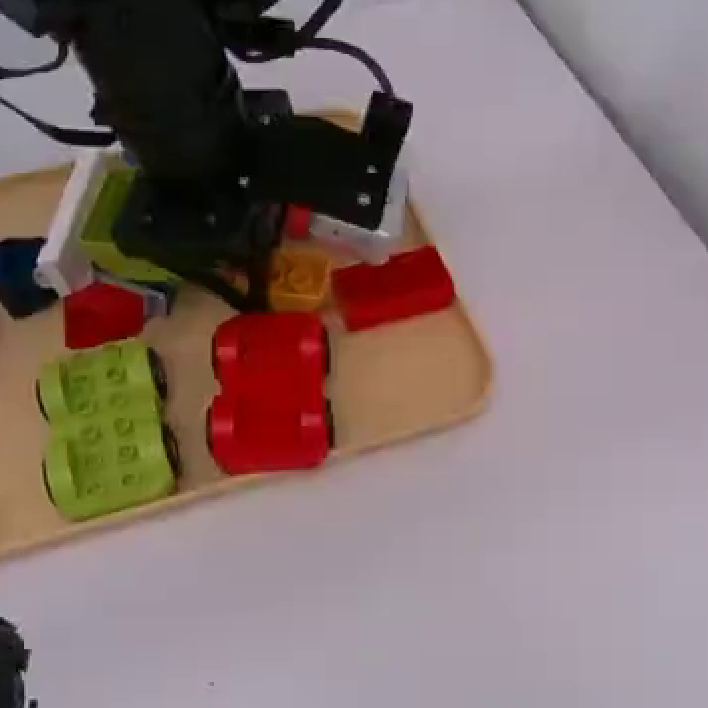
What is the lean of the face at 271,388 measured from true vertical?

85 degrees

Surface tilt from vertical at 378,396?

89 degrees

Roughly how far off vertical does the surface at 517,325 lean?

90 degrees

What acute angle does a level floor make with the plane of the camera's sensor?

36 degrees

